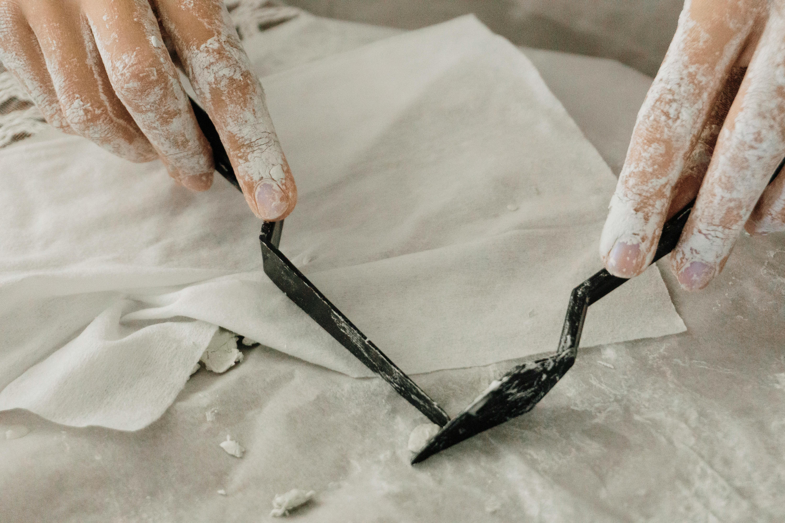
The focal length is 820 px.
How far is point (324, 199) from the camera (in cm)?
31.7
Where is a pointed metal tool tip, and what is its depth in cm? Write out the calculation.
Location: (501, 402)
Endpoints: (411, 462), (574, 352)
Apparent span = sqrt((574 - 411)^2 + (462 - 352)^2) = 197 px
Actual span ≈ 5.7 cm
Distance from the camera = focal length * actual span / apparent span = 820 * 5.7 / 197 = 23.7 cm
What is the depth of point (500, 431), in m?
0.245
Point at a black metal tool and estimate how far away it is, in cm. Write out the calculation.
Location: (315, 297)
Endpoints: (191, 102), (438, 424)
Apparent span = sqrt((438 - 191)^2 + (424 - 102)^2) = 406 px
Actual span ≈ 12.8 cm
Distance from the camera = focal length * actual span / apparent span = 820 * 12.8 / 406 = 25.9 cm
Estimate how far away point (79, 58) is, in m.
0.258
